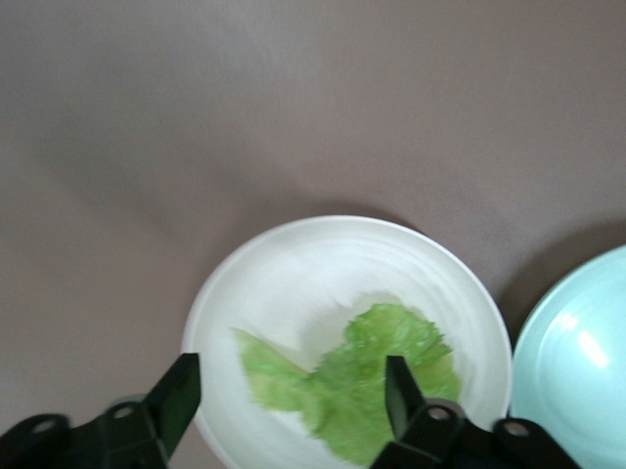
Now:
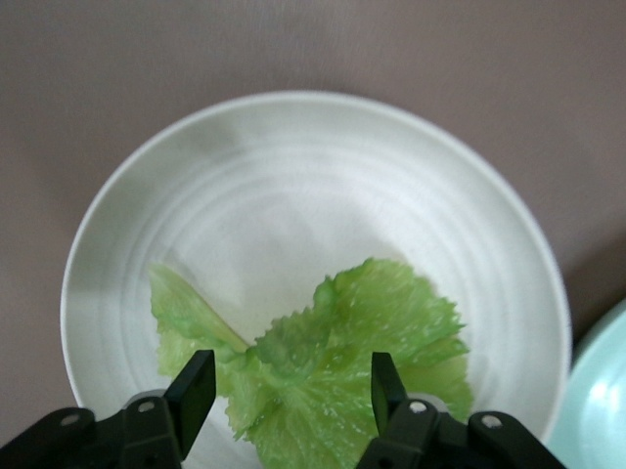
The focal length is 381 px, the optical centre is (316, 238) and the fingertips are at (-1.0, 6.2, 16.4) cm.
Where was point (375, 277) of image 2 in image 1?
[380, 315]
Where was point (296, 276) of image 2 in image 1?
[330, 322]
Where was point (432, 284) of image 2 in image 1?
[419, 311]
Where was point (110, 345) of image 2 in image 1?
[211, 389]
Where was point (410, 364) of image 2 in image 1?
[414, 366]
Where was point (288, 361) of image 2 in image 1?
[336, 378]
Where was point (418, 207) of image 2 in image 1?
[399, 265]
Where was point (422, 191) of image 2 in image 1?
[399, 254]
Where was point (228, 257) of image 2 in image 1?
[284, 318]
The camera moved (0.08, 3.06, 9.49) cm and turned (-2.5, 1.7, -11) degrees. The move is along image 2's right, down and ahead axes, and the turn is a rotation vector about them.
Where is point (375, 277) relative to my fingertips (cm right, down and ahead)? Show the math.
Same point in image 1: (380, 315)
Lens distortion: small
Corrected for the turn = (380, 315) rotated by (2.5, -1.7, 11) degrees = (354, 307)
Disparity in y = 307 − 277 = 30 px
Pixels from centre = 307 − 238 = 69 px
Depth = (focal length × move down − pixels from centre × move ahead) / disparity = (381 × 3.06 − 69 × 9.49) / 30 = (1165.86 − 654.81) / 30 = 511.05 / 30 = 17.0 cm
Right of the camera = (x − centre x) × depth / focal length = (375 − 316) × 17.0 / 381 = 2.6 cm
Down from the camera = (y − centre y) × depth / focal length = (277 − 238) × 17.0 / 381 = 1.7 cm
From the fingertips = (right, down, depth) − fingertips = (2.6, 1.7, 17.0) − (-1.0, 6.2, 16.4) = (3.6, -4.5, 0.6) cm
Between the fingers? no
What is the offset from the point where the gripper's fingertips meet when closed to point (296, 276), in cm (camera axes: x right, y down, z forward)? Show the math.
Same point in image 1: (330, 322)
Lens distortion: small
Corrected for the turn = (330, 322) rotated by (2.5, -1.7, 11) degrees = (304, 305)
Disparity in y = 305 − 276 = 29 px
Pixels from centre = 305 − 238 = 67 px
Depth = (focal length × move down − pixels from centre × move ahead) / disparity = (381 × 3.06 − 67 × 9.49) / 29 = (1165.86 − 635.83) / 29 = 530.03 / 29 = 18.3 cm
Right of the camera = (x − centre x) × depth / focal length = (296 − 316) × 18.3 / 381 = -1.0 cm
Down from the camera = (y − centre y) × depth / focal length = (276 − 238) × 18.3 / 381 = 1.8 cm
From the fingertips = (right, down, depth) − fingertips = (-1.0, 1.8, 18.3) − (-1.0, 6.2, 16.4) = (0.0, -4.4, 1.9) cm
Between the fingers? no
